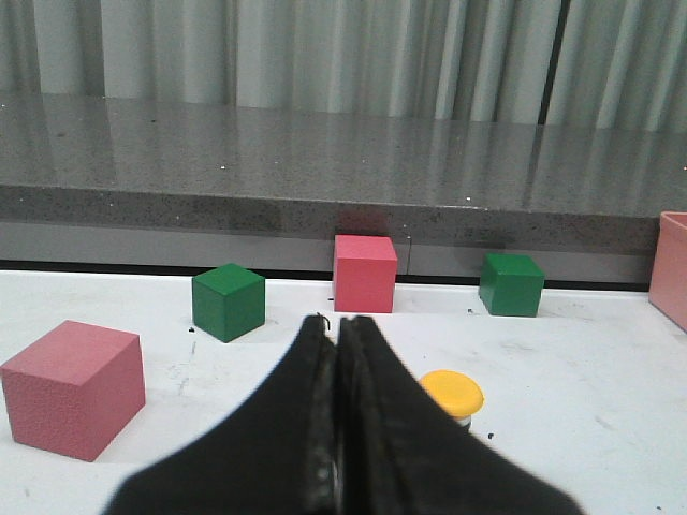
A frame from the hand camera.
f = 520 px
<question>Do you think the surface at (233, 348) or the surface at (286, 107) is closer to the camera?</question>
<answer>surface at (233, 348)</answer>
<question>What depth does the camera see the surface at (468, 35) at? (Unit: centimeters) Digits only.</question>
<answer>113.1</answer>
<question>Is the surface at (651, 392) nearer the camera than the surface at (422, 294) is?</question>
<answer>yes</answer>
<question>Estimate the distance between the camera and the surface at (163, 283). (Unit: centimeters) Digits only.</question>
<answer>56.2</answer>
<question>Distance of the surface at (468, 35) relative to the surface at (447, 214)? (Unit: centimeters) Digits only.</question>
<answer>70.8</answer>
